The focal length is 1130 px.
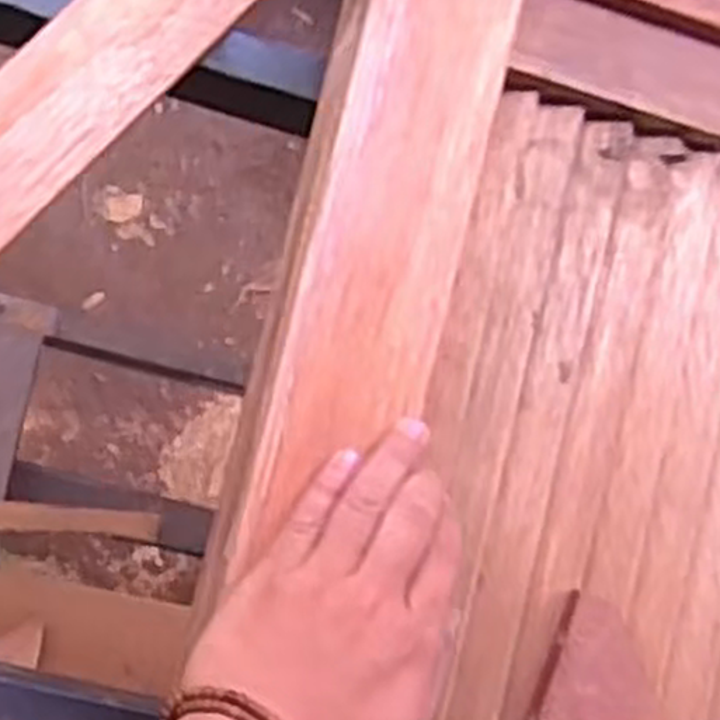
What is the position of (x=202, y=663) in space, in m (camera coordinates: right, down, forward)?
(-0.062, 0.120, 0.432)

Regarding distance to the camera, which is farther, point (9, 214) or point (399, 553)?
point (9, 214)

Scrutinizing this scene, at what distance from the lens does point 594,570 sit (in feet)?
1.784

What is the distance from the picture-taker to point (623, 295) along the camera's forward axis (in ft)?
1.843

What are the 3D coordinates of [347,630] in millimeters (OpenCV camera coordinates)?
(-5, 104, 428)

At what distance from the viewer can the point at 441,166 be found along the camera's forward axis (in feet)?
1.653

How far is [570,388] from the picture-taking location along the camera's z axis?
55.1 cm

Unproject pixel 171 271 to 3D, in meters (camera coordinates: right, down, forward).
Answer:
(-0.290, -0.134, 1.728)

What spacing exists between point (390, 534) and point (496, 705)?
0.129 m

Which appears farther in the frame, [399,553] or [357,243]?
[357,243]

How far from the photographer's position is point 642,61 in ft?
1.844

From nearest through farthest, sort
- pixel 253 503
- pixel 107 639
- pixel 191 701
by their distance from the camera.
pixel 191 701
pixel 253 503
pixel 107 639

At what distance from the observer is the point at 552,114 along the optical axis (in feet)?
1.830

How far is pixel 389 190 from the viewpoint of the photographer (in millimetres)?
496

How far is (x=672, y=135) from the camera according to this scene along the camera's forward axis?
57.2 centimetres

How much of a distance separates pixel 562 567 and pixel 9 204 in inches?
12.84

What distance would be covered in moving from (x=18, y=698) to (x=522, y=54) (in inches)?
15.80

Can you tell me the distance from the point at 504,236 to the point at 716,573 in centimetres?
19.0

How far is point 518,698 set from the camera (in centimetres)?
52.5

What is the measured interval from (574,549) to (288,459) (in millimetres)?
154

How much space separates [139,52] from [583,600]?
35.1 cm

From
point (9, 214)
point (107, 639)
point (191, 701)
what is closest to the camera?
point (191, 701)
